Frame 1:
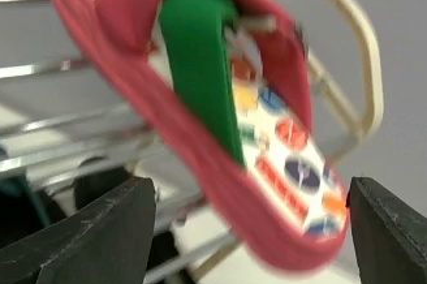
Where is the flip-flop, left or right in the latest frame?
left
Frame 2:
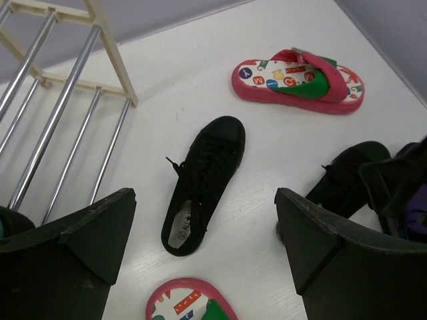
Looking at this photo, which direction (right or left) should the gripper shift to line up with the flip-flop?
right
